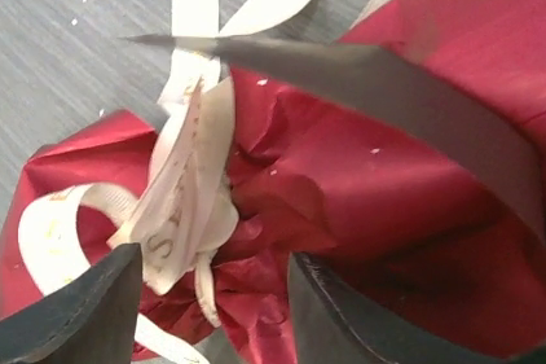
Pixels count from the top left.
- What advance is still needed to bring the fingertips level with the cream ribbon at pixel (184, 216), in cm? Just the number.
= 1.7
